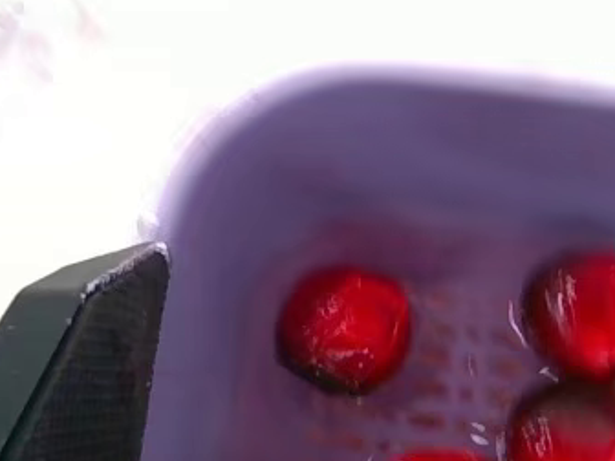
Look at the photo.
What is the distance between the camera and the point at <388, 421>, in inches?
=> 6.8
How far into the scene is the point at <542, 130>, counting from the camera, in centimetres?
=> 13.7
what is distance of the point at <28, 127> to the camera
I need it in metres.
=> 0.236
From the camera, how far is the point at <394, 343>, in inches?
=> 6.7
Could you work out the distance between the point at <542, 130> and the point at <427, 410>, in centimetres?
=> 7.4
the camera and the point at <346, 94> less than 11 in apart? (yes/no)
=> Yes.
